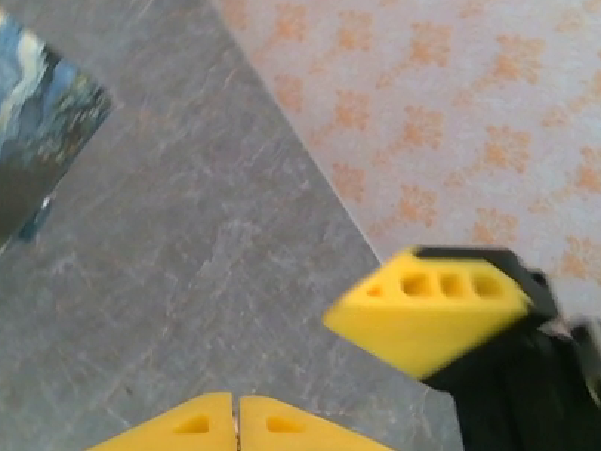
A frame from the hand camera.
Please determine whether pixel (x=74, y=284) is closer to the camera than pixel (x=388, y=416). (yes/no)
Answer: Yes
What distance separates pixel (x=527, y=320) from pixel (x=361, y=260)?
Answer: Around 17.9 inches
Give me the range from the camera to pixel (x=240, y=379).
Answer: Around 18.5 inches
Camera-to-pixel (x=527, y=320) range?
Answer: Around 8.0 inches
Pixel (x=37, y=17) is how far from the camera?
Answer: Around 19.9 inches
